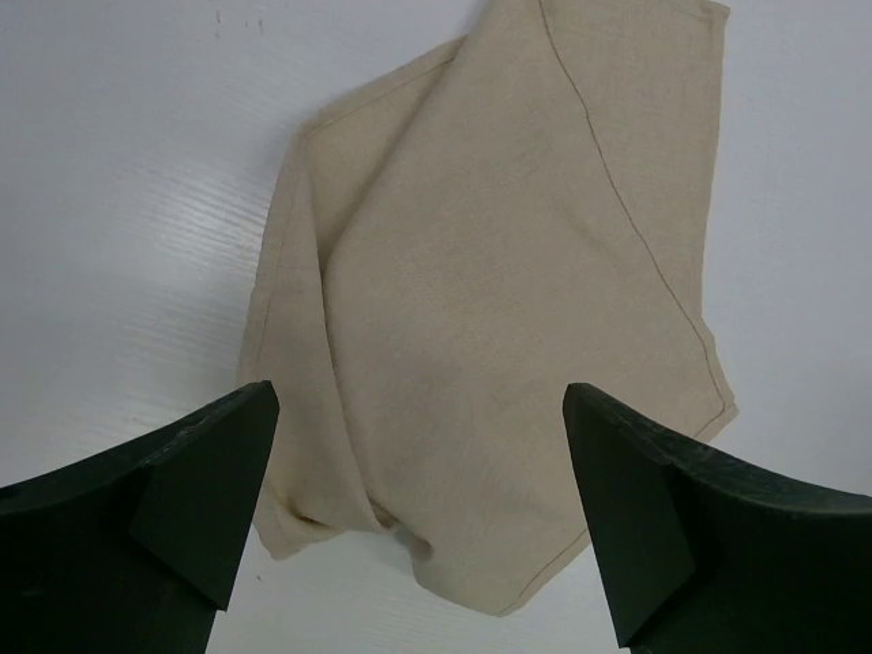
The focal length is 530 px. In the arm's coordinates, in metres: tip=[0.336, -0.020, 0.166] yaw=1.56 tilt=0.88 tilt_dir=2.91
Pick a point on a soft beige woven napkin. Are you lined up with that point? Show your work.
Soft beige woven napkin: pixel (485, 235)
Where the gripper would land if lowered straight down: (357, 354)
Offset right in the picture ≈ 0.075 m
Offset up in the picture ≈ 0.069 m
Picture right, in the arm's axes = (cos(yaw), sin(yaw)) = (cos(1.56), sin(1.56)) = (0.011, 1.000)
Picture up, in the arm's axes = (-sin(yaw), cos(yaw)) = (-1.000, 0.011)
Move = offset right * picture right + offset up * picture up = 0.075 * (0.011, 1.000) + 0.069 * (-1.000, 0.011) = (-0.068, 0.076) m
Target = tip + move = (0.336, -0.020) + (-0.068, 0.076) = (0.268, 0.056) m
Distance to move = sqrt((-0.068)^2 + 0.076^2) = 0.102 m
Lined up (within 0.02 m)? 0.102 >= 0.02, so no
